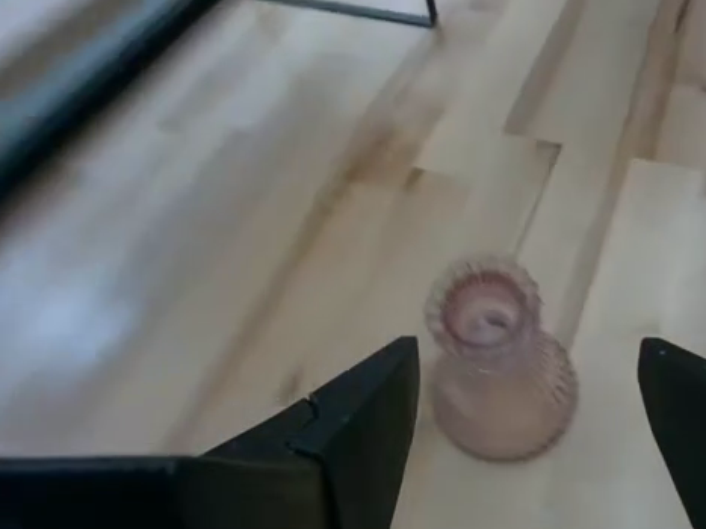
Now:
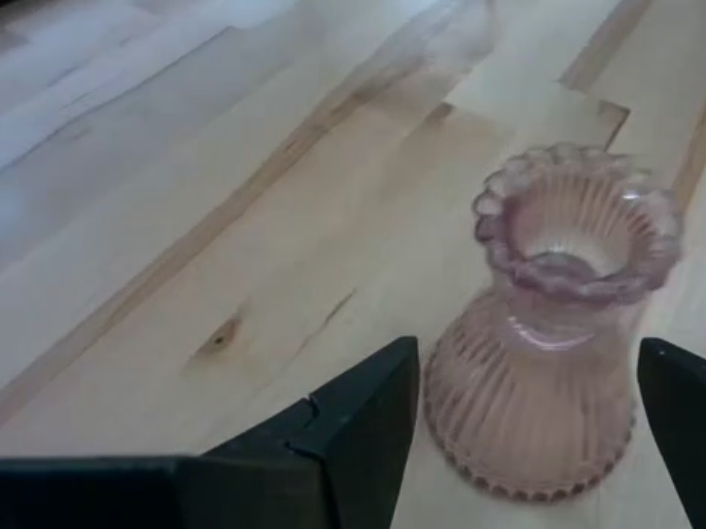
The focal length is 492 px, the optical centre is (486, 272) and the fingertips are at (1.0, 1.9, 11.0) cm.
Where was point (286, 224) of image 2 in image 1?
[317, 294]
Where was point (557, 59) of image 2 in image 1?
[499, 106]
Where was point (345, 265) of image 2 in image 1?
[366, 318]
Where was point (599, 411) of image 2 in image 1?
[547, 396]
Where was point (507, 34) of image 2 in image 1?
[457, 90]
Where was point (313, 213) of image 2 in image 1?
[335, 282]
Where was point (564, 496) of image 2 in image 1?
[535, 454]
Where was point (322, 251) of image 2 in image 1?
[348, 310]
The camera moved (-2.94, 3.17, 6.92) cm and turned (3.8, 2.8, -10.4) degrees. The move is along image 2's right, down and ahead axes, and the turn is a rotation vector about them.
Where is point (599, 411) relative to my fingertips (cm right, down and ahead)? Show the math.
Match in image 1: (547, 396)
Lens distortion: small
Corrected for the turn = (547, 396) rotated by (-3.8, -2.8, 10.4) degrees = (497, 438)
Parallax in x = 497 − 599 = -102 px
Pixels from centre = 497 − 486 = 11 px
Depth = (focal length × move right − pixels from centre × move ahead) ÷ parallax = (492 × (-2.94) − 11 × 6.92) ÷ (-102) = (-1446.48 − 76.12) ÷ (-102) = -1522.6 ÷ (-102) = 14.9 cm
Right of the camera = (x − centre x) × depth ÷ focal length = (599 − 486) × 14.9 ÷ 492 = 3.4 cm
Down from the camera = (y − centre y) × depth ÷ focal length = (411 − 272) × 14.9 ÷ 492 = 4.2 cm
From the fingertips = (right, down, depth) − fingertips = (3.4, 4.2, 14.9) − (1.0, 1.9, 11.0) = (2.4, 2.3, 3.9) cm
Is that point where the fingertips would close? no
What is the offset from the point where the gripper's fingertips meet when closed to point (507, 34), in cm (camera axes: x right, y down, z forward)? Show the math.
Match in image 1: (457, 90)
Lens distortion: small
Corrected for the turn = (457, 90) rotated by (-3.8, -2.8, 10.4) degrees = (464, 121)
Parallax in y = 121 − 34 = 87 px
Pixels from centre = 121 − 272 = -151 px
Depth = (focal length × move down − pixels from centre × move ahead) ÷ parallax = (492 × 3.17 − (-151) × 6.92) ÷ 87 = (1559.64 − (-1044.92)) ÷ 87 = 2604.56 ÷ 87 = 29.9 cm
Right of the camera = (x − centre x) × depth ÷ focal length = (507 − 486) × 29.9 ÷ 492 = 1.3 cm
Down from the camera = (y − centre y) × depth ÷ focal length = (34 − 272) × 29.9 ÷ 492 = -14.5 cm
From the fingertips = (right, down, depth) − fingertips = (1.3, -14.5, 29.9) − (1.0, 1.9, 11.0) = (0.3, -16.4, 18.9) cm
Is that point where the fingertips would close? no
